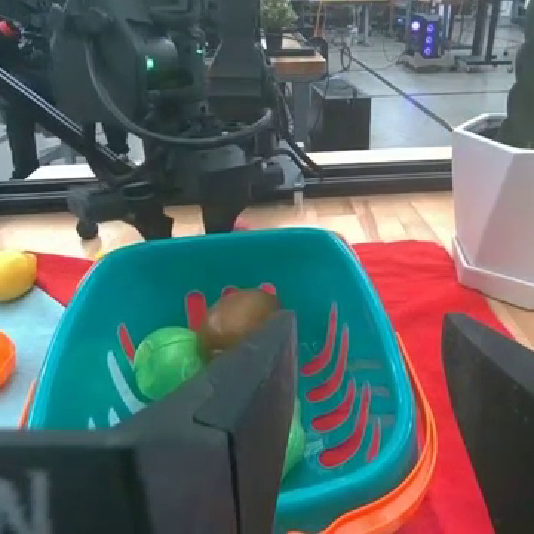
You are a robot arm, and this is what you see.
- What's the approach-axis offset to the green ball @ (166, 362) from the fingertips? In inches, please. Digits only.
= 6.5
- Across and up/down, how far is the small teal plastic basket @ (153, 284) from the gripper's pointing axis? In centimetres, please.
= left: 13.1 and down: 7.8
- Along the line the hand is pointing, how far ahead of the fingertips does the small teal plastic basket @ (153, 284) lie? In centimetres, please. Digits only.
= 21.9
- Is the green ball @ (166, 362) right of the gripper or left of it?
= left
